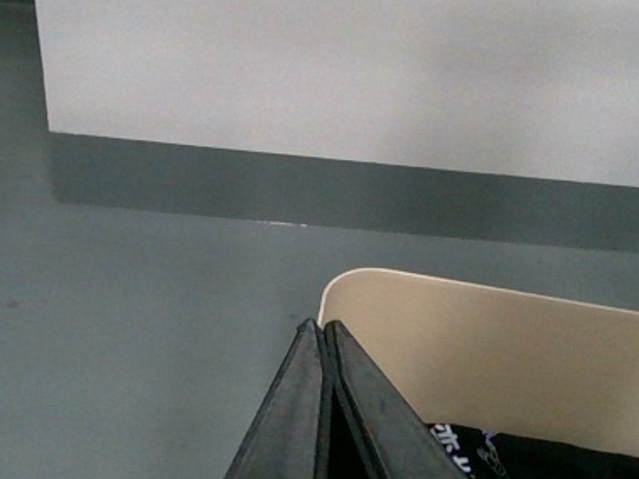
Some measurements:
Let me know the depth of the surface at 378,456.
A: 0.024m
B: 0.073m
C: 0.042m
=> B
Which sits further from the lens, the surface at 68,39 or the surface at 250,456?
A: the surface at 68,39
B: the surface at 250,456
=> A
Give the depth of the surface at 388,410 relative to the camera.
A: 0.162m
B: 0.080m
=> B
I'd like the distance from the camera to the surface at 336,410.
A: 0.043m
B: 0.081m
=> B
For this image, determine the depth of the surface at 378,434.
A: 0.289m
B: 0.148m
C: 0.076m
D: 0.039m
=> C
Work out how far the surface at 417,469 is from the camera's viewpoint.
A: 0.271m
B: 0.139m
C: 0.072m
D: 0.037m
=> C
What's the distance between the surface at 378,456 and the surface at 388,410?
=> 0.008m
